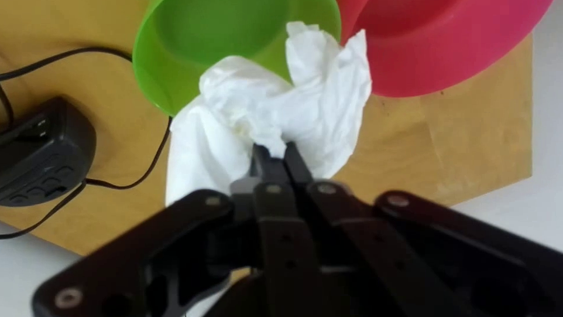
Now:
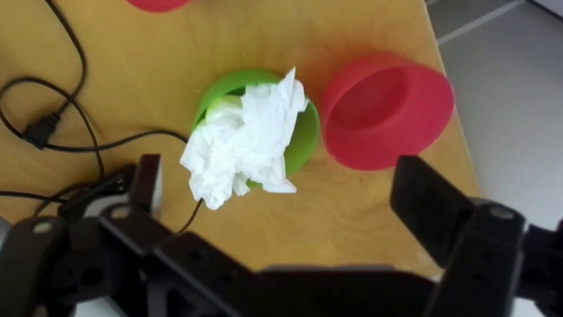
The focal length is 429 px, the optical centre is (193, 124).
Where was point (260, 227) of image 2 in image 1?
hidden
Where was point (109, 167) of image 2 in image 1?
[25, 104]
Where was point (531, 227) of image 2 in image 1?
on the gripper
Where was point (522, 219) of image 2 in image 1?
on the gripper
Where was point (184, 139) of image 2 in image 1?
[127, 57]
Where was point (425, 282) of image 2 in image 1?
on the gripper
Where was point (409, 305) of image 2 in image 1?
on the gripper
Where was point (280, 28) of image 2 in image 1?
out of view
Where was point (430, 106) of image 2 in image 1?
out of view
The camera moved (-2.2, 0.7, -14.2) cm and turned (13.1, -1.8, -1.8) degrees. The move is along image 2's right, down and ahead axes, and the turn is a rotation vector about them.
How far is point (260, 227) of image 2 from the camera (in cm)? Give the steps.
In image 1: hidden, so can't triangulate
Depth ≈ 52.8 cm
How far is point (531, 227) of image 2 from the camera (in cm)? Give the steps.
In image 1: it moves with the camera, so can't triangulate
Depth ≈ 11.6 cm
